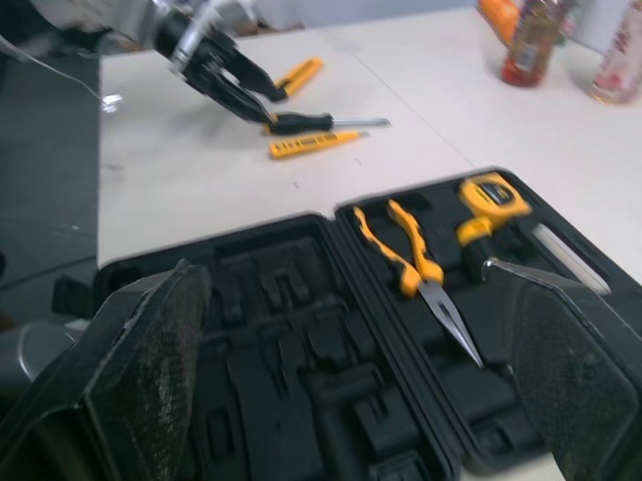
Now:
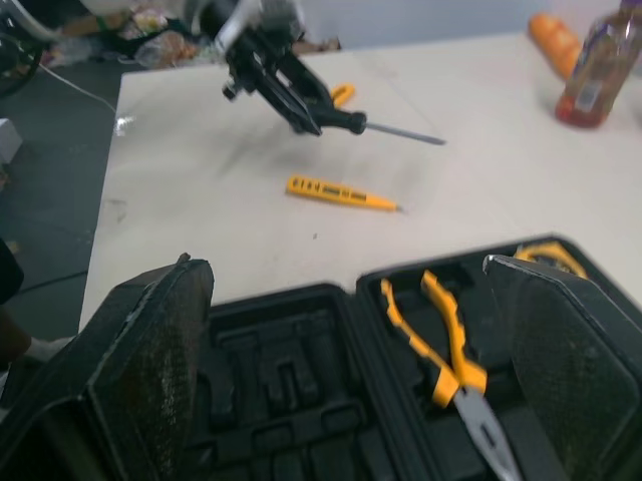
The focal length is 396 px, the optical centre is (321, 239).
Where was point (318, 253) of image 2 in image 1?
[300, 197]
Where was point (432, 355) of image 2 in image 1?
[398, 257]
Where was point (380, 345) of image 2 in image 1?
[357, 254]
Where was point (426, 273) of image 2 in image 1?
[391, 201]
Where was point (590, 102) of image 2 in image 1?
[528, 62]
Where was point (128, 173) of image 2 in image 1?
[122, 145]
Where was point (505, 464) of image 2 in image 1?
[457, 326]
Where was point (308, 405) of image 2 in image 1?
[302, 303]
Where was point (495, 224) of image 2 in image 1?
[449, 166]
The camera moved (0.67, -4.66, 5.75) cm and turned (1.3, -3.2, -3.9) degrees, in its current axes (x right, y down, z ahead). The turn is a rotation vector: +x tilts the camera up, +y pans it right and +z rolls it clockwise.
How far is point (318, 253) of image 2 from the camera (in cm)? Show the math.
In image 1: (300, 197)
Lens distortion: small
With the camera's turn undone = (300, 197) rotated by (-1.3, 3.2, 3.9) degrees = (325, 206)
Shift in y = 206 − 253 = -47 px
Pixels from centre = 206 − 239 = -33 px
Depth = (focal length × move down − pixels from centre × move ahead) / shift = (396 × (-4.66) − (-33) × 5.75) / (-47) = (-1845.36 − (-189.75)) / (-47) = -1655.61 / (-47) = 35.2 cm
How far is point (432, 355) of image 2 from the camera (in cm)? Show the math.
In image 1: (398, 257)
Lens distortion: small
With the camera's turn undone = (398, 257) rotated by (-1.3, 3.2, 3.9) degrees = (420, 272)
Shift in y = 272 − 355 = -83 px
Pixels from centre = 272 − 239 = 33 px
Depth = (focal length × move down − pixels from centre × move ahead) / shift = (396 × (-4.66) − 33 × 5.75) / (-83) = (-1845.36 − 189.75) / (-83) = -2035.11 / (-83) = 24.5 cm
